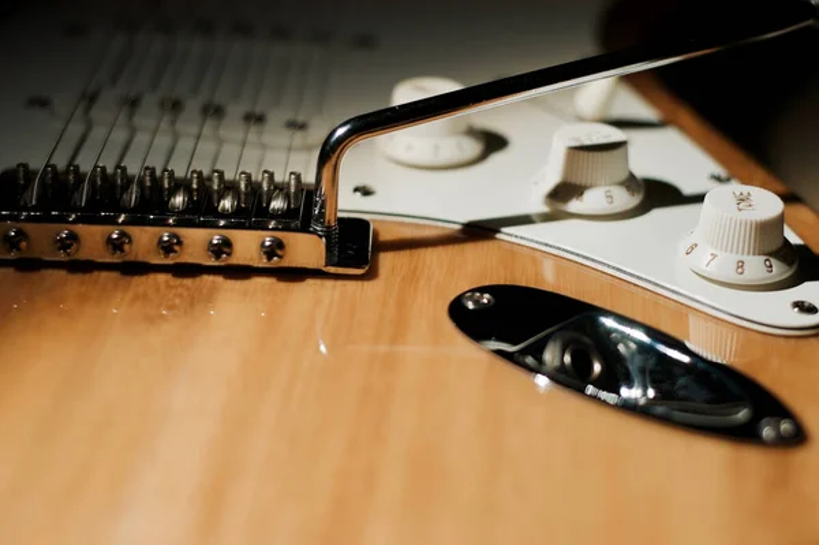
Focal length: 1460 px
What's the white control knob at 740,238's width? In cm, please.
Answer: Best guess: 2.1 cm.
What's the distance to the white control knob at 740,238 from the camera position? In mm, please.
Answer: Looks like 304 mm.
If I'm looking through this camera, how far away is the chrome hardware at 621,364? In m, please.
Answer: About 0.290 m from the camera.
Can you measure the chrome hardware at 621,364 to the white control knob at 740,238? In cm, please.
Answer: Looks like 4.0 cm.
